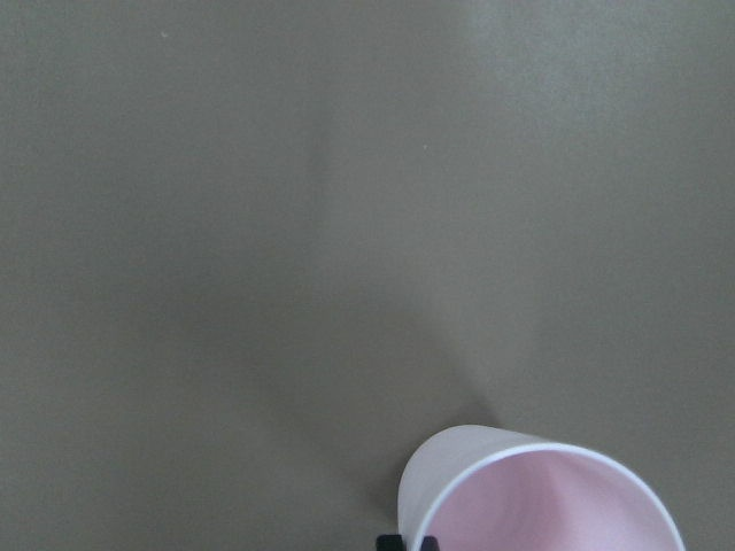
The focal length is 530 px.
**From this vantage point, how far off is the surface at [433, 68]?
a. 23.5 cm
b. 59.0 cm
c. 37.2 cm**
a

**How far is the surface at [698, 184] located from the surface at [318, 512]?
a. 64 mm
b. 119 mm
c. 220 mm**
c

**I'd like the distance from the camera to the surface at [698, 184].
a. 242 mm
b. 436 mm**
a

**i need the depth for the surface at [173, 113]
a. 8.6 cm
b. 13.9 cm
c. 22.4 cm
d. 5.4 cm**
c

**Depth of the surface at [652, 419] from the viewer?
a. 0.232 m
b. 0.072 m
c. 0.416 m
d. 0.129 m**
a

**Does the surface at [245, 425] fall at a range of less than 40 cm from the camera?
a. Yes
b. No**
a

